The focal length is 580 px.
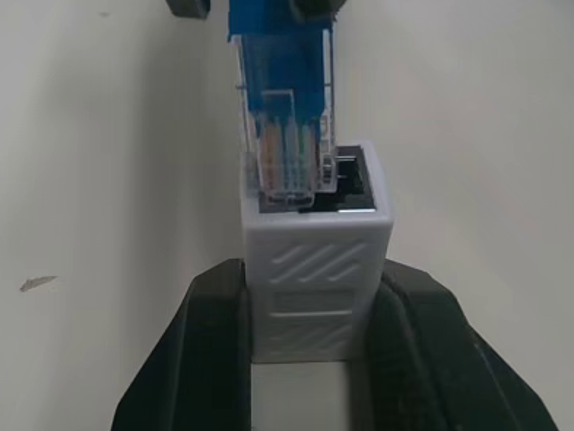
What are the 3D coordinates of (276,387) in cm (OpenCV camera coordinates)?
(-0.2, 2.9, 9.7)

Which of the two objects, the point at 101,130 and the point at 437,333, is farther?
the point at 101,130

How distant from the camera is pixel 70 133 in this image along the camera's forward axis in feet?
0.486

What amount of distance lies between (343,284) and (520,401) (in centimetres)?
2.8

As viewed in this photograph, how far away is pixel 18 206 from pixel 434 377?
0.104 m

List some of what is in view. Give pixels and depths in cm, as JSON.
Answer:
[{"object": "white coupler", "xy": [316, 266], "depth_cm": 8.0}]

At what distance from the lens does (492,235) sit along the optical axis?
0.124 m

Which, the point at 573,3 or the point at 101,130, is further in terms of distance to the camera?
the point at 573,3

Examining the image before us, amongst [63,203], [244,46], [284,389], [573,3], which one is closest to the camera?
[244,46]

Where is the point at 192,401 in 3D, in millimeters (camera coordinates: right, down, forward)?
(-11, 21, 64)

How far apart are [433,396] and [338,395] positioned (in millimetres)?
35

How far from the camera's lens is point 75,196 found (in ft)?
0.432

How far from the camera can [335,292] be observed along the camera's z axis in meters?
0.084

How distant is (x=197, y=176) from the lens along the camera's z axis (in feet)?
0.447

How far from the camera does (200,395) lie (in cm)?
6.4

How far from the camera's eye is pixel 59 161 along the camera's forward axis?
14.1 centimetres

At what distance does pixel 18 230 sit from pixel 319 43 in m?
0.087

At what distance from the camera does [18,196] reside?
0.132 metres
